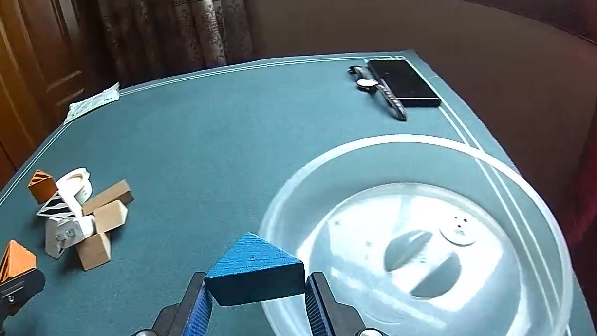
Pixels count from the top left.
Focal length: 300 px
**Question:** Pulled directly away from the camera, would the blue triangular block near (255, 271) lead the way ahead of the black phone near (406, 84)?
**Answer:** no

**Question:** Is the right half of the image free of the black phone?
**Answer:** no

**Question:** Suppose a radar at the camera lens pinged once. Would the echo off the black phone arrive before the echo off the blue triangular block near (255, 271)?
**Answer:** no

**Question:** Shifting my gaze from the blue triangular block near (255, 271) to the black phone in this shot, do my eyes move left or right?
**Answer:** right

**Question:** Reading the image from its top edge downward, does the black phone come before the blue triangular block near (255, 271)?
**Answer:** yes

